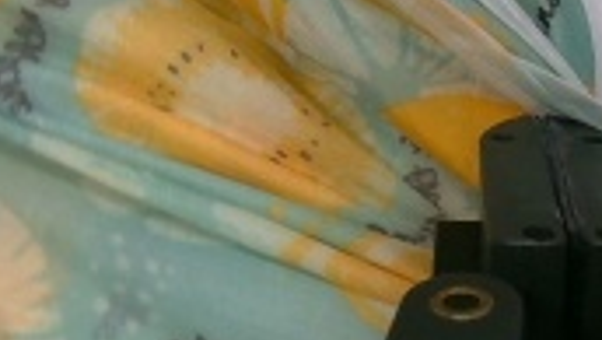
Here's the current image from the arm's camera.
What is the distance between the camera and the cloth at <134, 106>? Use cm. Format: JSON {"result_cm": 10.5}
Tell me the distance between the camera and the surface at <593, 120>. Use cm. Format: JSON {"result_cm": 9.1}
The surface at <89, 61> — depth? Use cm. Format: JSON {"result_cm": 10.8}
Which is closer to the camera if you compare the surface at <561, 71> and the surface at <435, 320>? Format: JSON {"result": "surface at <435, 320>"}
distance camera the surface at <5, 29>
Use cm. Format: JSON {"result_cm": 11.2}
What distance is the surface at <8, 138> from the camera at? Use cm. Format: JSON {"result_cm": 10.9}
